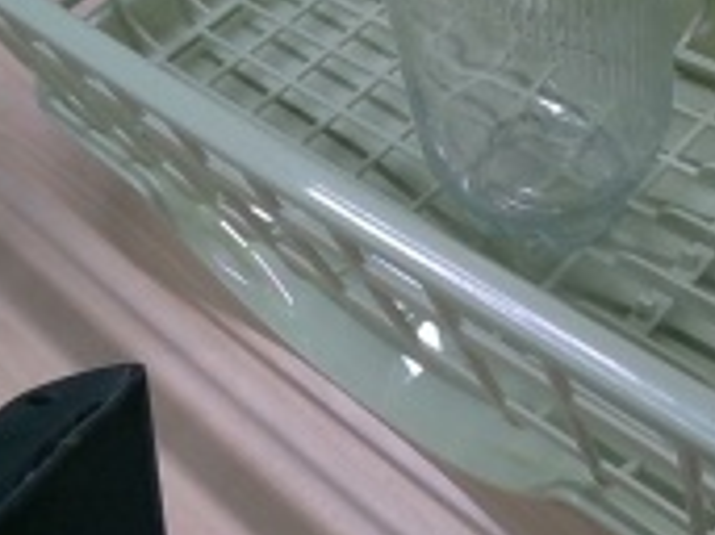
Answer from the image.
When the spot at column 257, row 261 and the jar @ column 528, row 27 are compared by distance to the camera, the closer is the jar @ column 528, row 27.
When the spot at column 445, row 486 and the spot at column 257, row 6 are compared by distance to the camera, the closer is the spot at column 445, row 486.
The distance from the spot at column 169, row 265 to the spot at column 370, row 123 is 99 mm.
The spot at column 211, row 286 appears at a camera distance of 368 mm.
Along the camera's viewing axis, the spot at column 370, row 123 is 360 mm out.
Between the spot at column 257, row 261 and the jar @ column 528, row 27, the distance is 160 mm.
In the real scene, the spot at column 319, row 127 and the spot at column 211, row 286 are separated by 75 mm, point to point.
Measured point to point, the spot at column 445, row 486 and the spot at column 257, row 6 are 228 mm apart.
